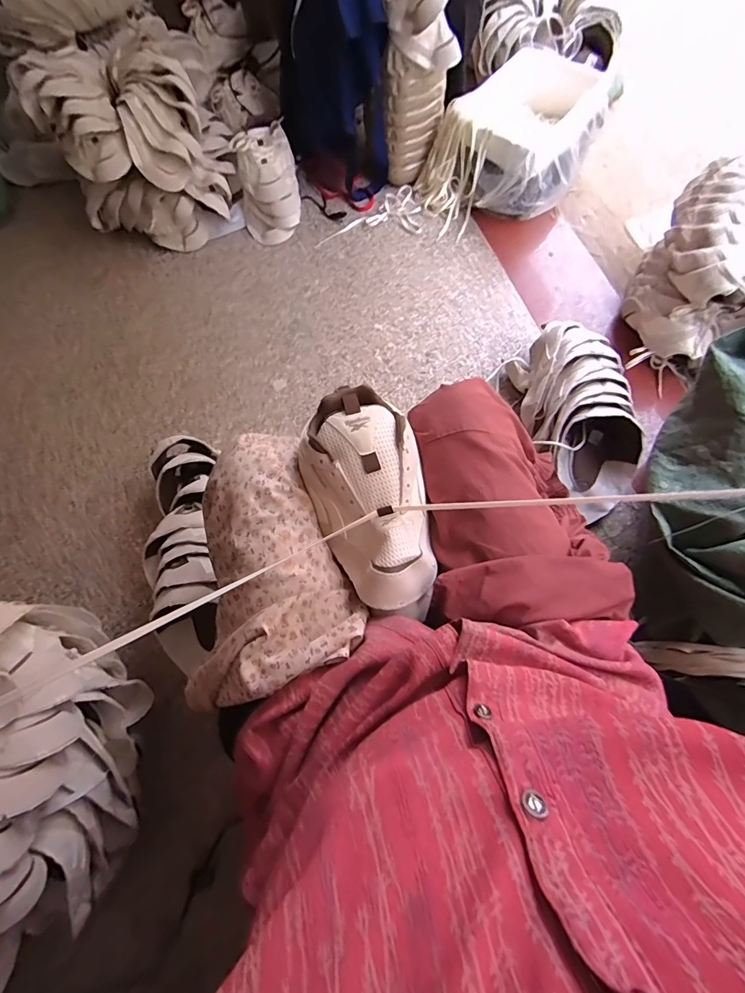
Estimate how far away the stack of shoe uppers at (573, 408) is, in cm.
84.7
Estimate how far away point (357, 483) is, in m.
0.40
